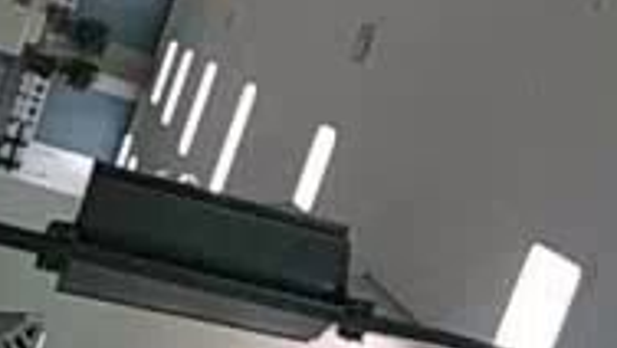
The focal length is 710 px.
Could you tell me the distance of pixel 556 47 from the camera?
2.697 meters

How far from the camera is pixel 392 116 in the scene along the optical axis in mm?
3826

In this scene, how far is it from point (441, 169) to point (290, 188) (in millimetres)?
1865

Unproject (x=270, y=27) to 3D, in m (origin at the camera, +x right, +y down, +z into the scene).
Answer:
(-0.360, -1.392, 6.649)

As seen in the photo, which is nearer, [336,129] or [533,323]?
[533,323]

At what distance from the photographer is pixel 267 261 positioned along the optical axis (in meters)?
1.796

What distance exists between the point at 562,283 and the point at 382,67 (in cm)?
206.5

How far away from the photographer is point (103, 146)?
11448mm

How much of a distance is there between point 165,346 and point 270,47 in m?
4.341

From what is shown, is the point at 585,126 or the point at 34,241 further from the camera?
the point at 585,126

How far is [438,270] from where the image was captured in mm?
3028

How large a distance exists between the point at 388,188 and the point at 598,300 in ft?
5.078

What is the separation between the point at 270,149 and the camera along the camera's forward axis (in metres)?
5.609

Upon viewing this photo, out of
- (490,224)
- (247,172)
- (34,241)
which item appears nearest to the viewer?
(34,241)

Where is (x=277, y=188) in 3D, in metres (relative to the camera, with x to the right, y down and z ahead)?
(-0.228, 0.098, 5.180)

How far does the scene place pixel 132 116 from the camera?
11551 mm

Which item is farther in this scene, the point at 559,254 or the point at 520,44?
the point at 520,44

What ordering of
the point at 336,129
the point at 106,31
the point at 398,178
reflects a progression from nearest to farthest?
the point at 398,178
the point at 336,129
the point at 106,31

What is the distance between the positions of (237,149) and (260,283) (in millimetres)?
4789

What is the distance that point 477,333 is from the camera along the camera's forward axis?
8.815 ft

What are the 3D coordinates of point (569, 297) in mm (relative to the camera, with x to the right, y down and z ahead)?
(826, 387, 2299)

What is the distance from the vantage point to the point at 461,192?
3032 mm

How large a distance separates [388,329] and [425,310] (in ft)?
3.978
